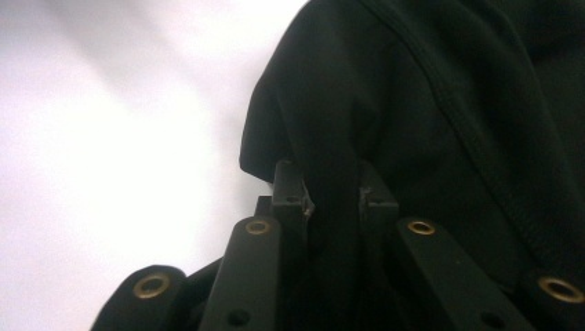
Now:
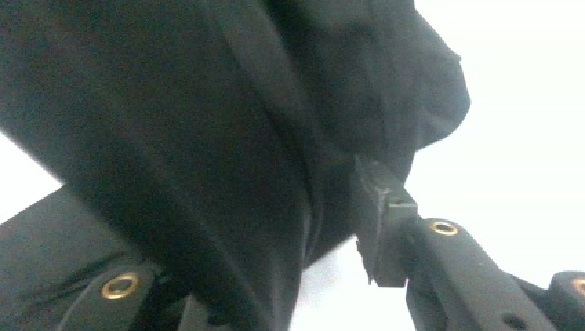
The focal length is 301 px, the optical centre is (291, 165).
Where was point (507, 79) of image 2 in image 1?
out of view
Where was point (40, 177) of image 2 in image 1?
[229, 74]
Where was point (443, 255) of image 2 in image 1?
on the gripper
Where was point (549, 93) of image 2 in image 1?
out of view
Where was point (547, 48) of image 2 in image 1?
out of view
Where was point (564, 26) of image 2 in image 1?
out of view
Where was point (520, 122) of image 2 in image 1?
out of view
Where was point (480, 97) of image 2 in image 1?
out of view
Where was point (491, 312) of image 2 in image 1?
on the gripper
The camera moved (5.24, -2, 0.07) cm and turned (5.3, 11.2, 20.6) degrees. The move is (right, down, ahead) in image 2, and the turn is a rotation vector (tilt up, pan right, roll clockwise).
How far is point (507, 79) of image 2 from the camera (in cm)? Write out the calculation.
Match in image 1: out of view, so can't triangulate
Depth ≈ 19.8 cm
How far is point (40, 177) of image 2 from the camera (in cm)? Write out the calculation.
Match in image 1: (229, 74)
Lens distortion: small
Corrected for the turn = (229, 74) rotated by (-5.3, -11.2, -20.6) degrees = (142, 137)
Disparity in x = 142 − 40 = 102 px
Pixels from centre = 142 − 291 = -149 px
Depth = (focal length × move right − pixels from centre × move ahead) / disparity = (301 × 5.24 − (-149) × 0.07) / 102 = (1577.24 − (-10.43)) / 102 = 1587.67 / 102 = 15.6 cm
